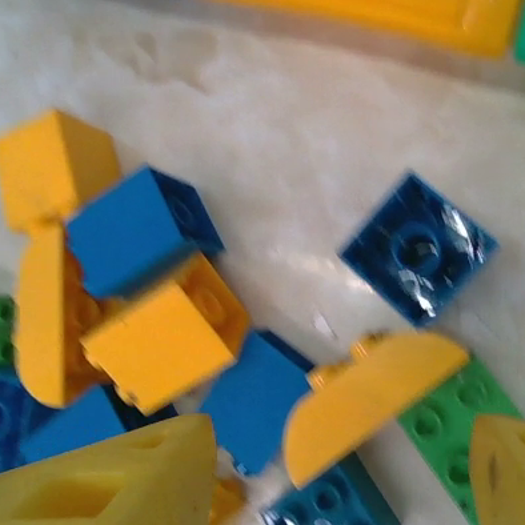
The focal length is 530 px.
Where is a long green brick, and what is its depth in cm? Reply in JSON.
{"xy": [439, 423], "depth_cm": 15.4}
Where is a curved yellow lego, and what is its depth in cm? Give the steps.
Pixel: (391, 371)
Edge pixels: (284, 448), (433, 334)
Size in pixels = √((433 - 284)² + (448 - 334)²) = 188 px
Physical size ≈ 5.6 cm
Distance from the camera = focal length · physical size / size in pixels = 530 · 5.6 / 188 = 15.8 cm
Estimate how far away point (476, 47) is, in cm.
15.7
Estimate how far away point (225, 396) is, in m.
0.179
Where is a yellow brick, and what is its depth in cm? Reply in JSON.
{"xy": [56, 163], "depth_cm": 19.0}
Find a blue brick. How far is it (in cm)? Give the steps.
Pixel: (417, 251)
Edge pixels: (379, 294), (456, 208)
Size in pixels = √((456 - 379)² + (294 - 208)²) = 115 px
Physical size ≈ 3.1 cm
Distance from the camera = focal length · physical size / size in pixels = 530 · 3.1 / 115 = 14.3 cm
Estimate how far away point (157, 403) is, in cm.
17.1
